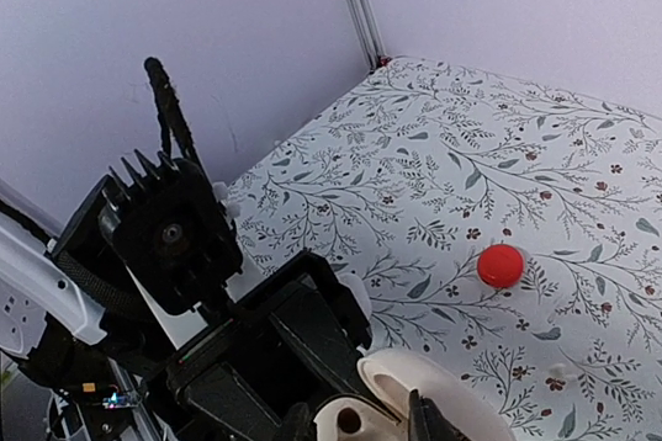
Input: Estimate how far from the lens the charging case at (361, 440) is. (in centimetres) Roughly is fine. Use a full sentence.
Output: Relative to the camera, the charging case sits at a depth of 10 centimeters.
